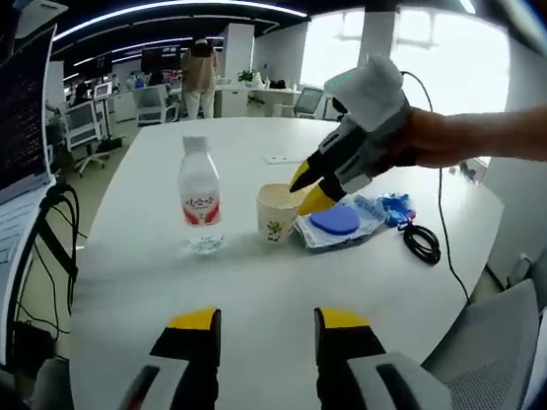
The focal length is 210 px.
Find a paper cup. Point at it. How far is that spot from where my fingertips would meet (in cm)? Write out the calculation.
Where the fingertips would meet: at (264, 299), depth ≈ 12.4 cm
Paper cup: at (276, 213), depth ≈ 28.2 cm
Forward = object depth - fingertip depth = 28.2 - 12.4 = 15.8 cm
Right of the fingertips ≈ 1.3 cm
Down from the fingertips ≈ -5.8 cm
Distance = sqrt(forward^2 + right^2 + down^2) = sqrt(15.8^2 + 1.3^2 + (-5.8)^2) = 16.9 cm
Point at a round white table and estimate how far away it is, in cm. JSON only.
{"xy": [242, 309], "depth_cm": 24.0}
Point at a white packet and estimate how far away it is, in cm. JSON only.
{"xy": [326, 237], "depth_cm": 35.1}
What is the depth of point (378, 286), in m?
0.281
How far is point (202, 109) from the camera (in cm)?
243.1
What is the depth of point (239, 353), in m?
0.195
